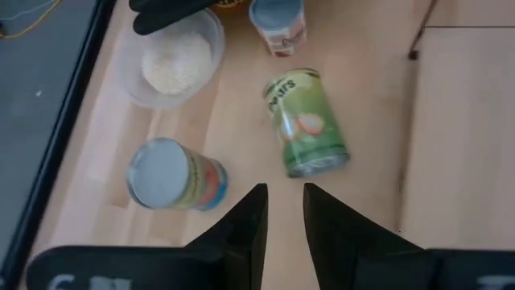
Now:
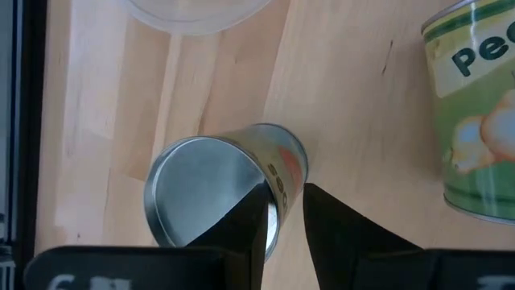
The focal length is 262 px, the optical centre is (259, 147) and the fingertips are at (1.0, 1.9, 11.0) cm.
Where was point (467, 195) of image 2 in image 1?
[291, 159]
